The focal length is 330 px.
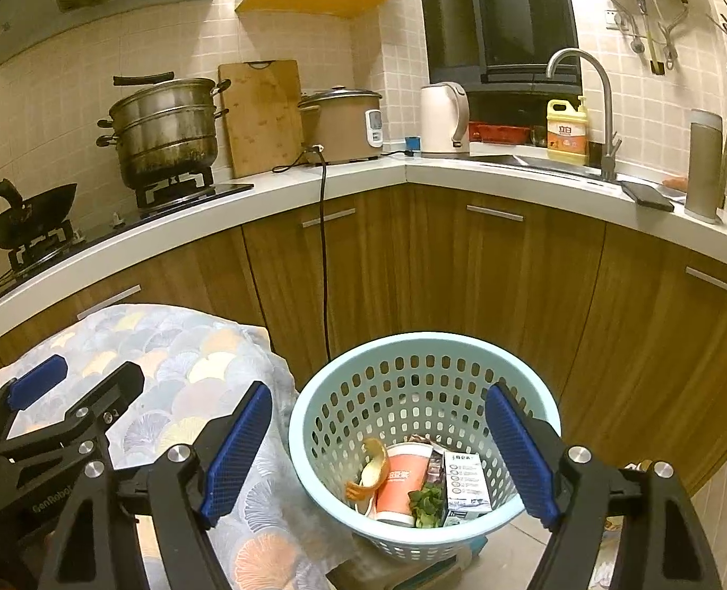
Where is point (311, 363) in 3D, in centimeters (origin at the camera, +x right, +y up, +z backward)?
(-13.3, -17.2, -80.7)

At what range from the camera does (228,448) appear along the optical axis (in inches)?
3.21

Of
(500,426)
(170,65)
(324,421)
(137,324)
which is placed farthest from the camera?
(170,65)

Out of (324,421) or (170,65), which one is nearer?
(324,421)

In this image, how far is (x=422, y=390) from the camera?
1.402ft

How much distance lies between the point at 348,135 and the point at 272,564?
97.0 centimetres

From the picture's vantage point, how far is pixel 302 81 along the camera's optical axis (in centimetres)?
106.7

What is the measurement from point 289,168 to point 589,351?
3.240 ft

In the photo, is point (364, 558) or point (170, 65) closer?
point (364, 558)

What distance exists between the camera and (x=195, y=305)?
0.573 m

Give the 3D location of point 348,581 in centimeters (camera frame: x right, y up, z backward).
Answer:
(-2.9, -40.2, -32.8)

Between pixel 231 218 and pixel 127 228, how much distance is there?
22.0cm

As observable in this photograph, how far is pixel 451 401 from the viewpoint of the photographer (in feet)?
1.377

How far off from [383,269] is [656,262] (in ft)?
2.144

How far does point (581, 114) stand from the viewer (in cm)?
74.2

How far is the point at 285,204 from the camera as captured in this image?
622 millimetres

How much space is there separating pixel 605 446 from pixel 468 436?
0.487 metres

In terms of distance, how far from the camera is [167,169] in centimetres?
62.8

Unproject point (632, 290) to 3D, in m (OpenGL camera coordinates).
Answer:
(0.487, 0.014, -0.447)

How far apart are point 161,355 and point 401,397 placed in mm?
316

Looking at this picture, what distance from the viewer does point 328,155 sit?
35.76 inches

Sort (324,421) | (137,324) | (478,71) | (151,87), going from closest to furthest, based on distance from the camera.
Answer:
(324,421) → (137,324) → (151,87) → (478,71)

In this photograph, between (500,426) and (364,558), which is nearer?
(500,426)
